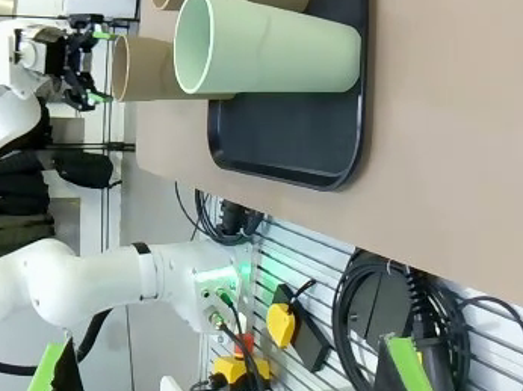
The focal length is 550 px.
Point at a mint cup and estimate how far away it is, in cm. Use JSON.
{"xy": [236, 46], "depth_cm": 41.9}
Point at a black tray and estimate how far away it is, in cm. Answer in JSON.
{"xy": [300, 138], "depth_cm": 59.0}
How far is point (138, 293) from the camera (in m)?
0.98
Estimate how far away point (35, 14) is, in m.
3.97
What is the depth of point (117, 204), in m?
4.49
